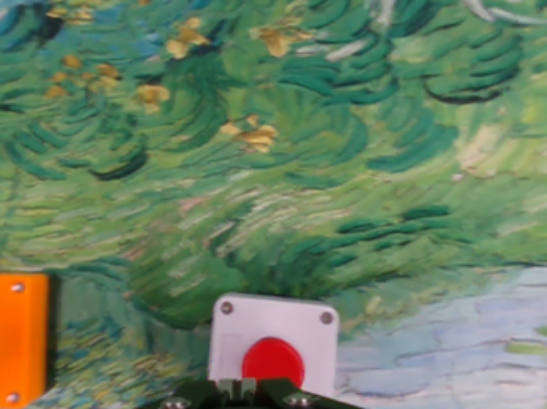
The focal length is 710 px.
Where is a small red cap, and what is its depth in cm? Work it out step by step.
Pixel: (273, 362)
Opposite edges: (244, 355), (303, 364)
Size in the image = √((303 − 244)² + (364 − 355)²) = 60 px
Actual size ≈ 3.3 cm
Depth = focal length × actual size ÷ size in the image = 710 × 3.3 ÷ 60 = 39.0 cm
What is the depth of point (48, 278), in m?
0.490
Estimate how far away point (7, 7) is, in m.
0.501
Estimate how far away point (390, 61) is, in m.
0.488
